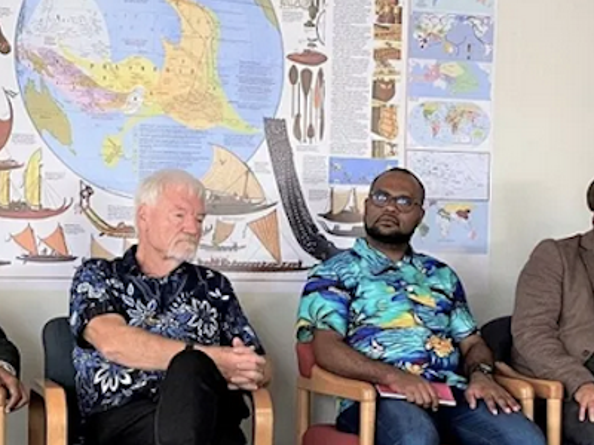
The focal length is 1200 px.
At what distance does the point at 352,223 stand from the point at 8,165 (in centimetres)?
115

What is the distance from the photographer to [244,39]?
3907 mm

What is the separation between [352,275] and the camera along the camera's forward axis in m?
3.61

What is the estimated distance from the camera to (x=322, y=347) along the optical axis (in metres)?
3.45

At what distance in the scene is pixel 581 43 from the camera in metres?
4.29

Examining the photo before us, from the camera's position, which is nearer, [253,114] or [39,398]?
[39,398]

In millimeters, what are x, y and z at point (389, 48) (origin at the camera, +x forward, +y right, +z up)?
(4067, 312, 588)

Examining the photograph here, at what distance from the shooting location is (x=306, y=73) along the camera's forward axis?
3.98m

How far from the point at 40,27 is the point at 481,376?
5.59 ft

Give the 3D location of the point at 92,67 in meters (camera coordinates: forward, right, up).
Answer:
(3.74, -0.64, 0.49)

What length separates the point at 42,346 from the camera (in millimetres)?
3687

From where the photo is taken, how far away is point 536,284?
369 cm

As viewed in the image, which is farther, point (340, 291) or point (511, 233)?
point (511, 233)

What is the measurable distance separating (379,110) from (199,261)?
0.80m

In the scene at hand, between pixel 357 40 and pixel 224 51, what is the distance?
464 mm

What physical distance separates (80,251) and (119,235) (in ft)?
0.44

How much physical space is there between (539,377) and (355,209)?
0.85 meters

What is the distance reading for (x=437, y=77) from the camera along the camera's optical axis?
162 inches

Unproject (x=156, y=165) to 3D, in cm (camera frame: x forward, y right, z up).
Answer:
(381, -45, 18)

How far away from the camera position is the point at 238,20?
3897 mm
